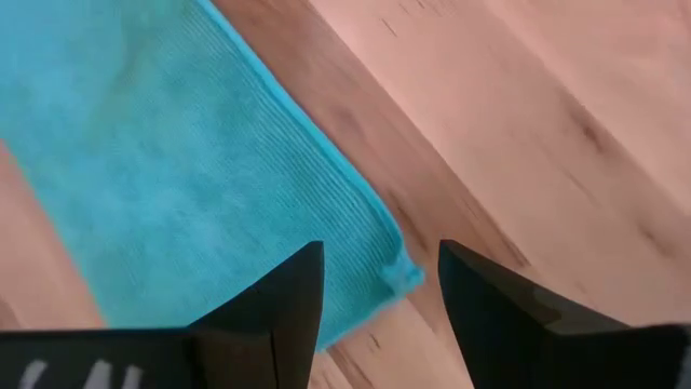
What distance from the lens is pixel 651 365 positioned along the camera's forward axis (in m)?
0.04

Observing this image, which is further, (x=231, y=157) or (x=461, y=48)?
(x=231, y=157)

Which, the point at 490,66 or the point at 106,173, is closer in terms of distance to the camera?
the point at 490,66

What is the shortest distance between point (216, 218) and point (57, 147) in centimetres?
11.3

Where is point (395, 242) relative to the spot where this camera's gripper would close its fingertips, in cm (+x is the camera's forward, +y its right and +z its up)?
(2.1, 0.6, 0.1)

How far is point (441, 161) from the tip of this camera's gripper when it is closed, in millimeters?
41

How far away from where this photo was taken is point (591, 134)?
110 mm

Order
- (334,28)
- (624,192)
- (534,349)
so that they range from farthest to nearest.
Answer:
(334,28) → (624,192) → (534,349)

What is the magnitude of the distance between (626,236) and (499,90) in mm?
61

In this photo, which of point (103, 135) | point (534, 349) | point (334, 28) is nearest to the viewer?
point (534, 349)

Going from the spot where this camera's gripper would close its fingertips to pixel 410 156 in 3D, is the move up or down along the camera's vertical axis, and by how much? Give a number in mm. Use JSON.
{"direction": "up", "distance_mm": 33}

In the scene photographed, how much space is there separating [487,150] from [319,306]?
0.251 ft

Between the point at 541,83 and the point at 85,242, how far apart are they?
0.23 metres

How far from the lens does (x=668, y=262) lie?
10.6 cm

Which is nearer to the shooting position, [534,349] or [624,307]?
[534,349]

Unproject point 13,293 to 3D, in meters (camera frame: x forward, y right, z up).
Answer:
(0.223, -0.218, -0.062)

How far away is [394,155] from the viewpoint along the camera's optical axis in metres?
0.13

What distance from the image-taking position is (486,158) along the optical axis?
12.1 cm

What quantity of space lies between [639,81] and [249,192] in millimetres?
143

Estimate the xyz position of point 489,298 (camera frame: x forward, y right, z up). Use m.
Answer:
(0.074, 0.029, -0.022)

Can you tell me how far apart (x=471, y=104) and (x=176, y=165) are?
133 millimetres

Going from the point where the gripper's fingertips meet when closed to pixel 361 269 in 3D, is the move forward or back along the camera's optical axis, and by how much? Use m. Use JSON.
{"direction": "forward", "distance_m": 0.027}

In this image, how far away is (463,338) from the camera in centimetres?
8.8

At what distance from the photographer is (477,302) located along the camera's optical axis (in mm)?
80

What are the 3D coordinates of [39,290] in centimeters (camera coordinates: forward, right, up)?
(21.4, -19.3, -5.8)

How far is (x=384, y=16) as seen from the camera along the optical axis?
129mm

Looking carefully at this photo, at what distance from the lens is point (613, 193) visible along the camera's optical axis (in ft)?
0.36
